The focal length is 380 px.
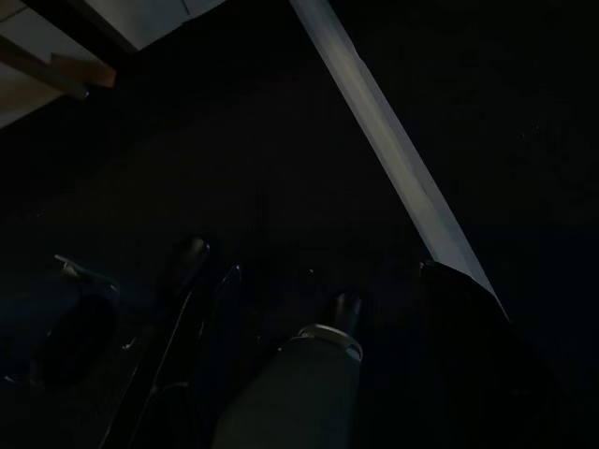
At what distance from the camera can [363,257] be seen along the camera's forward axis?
63.0 centimetres

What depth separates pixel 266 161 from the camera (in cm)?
66.9

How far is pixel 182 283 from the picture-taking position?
25.48 inches

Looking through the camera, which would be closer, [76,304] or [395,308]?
[76,304]

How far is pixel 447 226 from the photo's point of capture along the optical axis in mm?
617

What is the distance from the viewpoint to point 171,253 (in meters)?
0.678

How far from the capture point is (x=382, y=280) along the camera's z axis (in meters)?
0.623

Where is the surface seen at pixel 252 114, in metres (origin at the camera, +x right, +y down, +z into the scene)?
(-0.086, -0.189, 0.678)

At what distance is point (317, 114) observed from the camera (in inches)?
26.15

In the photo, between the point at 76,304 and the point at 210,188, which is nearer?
the point at 76,304

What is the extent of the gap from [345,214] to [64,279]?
1.379ft

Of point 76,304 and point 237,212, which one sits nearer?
point 76,304

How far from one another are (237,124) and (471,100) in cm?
40.5

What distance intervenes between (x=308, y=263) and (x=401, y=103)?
0.317 m

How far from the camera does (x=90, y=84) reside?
0.729 metres

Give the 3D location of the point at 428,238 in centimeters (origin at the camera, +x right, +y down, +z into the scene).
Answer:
(21.0, 3.0, 61.9)

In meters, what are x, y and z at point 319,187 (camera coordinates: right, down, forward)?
(0.033, -0.055, 0.653)

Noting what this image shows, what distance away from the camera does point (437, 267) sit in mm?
100

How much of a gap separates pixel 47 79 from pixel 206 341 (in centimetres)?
77.9

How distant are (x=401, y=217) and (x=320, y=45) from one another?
339mm

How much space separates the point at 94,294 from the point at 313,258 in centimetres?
35.2
